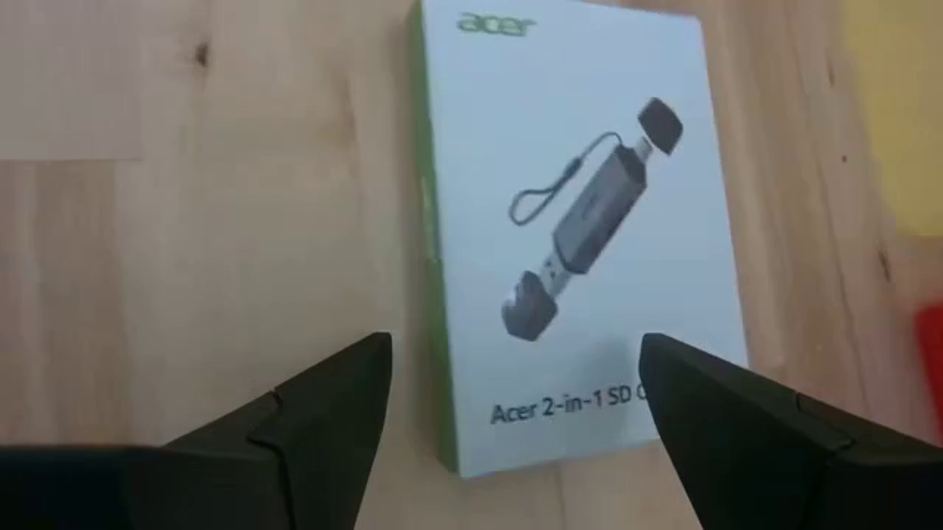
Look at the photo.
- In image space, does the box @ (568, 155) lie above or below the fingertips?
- above
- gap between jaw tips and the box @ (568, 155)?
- ~4.9 cm
